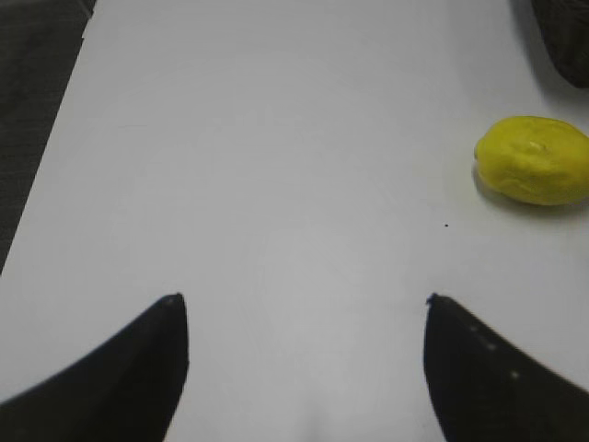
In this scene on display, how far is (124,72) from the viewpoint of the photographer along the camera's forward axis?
1.592 feet

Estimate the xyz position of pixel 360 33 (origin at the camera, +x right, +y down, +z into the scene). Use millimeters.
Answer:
(69, -182, 480)

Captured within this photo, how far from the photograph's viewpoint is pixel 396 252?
0.355 m

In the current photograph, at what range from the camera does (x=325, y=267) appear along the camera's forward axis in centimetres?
35.5

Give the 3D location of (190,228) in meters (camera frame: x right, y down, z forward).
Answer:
(-0.088, 0.019, 0.383)

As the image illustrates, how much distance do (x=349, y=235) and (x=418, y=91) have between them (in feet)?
0.546

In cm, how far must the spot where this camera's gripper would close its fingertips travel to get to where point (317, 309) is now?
22.4

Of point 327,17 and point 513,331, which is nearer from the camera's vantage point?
point 513,331

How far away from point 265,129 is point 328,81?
8.3 centimetres

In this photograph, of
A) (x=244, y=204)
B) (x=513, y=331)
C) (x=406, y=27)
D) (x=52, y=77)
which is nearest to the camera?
(x=513, y=331)

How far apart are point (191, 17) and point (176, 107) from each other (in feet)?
0.439

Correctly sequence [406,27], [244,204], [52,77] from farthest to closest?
[52,77] → [406,27] → [244,204]

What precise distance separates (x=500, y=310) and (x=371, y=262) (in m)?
0.096

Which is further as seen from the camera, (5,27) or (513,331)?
(5,27)

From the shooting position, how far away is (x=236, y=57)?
0.481 meters

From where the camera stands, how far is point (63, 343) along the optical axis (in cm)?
34.6

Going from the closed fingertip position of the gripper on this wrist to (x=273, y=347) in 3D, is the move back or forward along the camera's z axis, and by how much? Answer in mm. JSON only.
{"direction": "forward", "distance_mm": 208}

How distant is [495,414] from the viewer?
81mm

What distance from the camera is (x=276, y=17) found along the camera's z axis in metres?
0.505

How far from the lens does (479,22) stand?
47.1 centimetres

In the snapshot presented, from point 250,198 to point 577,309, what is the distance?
26.0 cm

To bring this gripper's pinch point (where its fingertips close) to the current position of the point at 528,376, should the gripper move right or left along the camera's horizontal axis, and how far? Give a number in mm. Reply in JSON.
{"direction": "right", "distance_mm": 39}

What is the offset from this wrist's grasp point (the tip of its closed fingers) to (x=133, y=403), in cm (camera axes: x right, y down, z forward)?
(-3.3, 0.6, -3.3)

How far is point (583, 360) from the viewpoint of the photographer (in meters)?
0.304

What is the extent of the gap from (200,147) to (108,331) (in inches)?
7.00

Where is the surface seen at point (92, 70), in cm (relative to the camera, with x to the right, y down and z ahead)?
(-21.8, -14.6, 49.2)
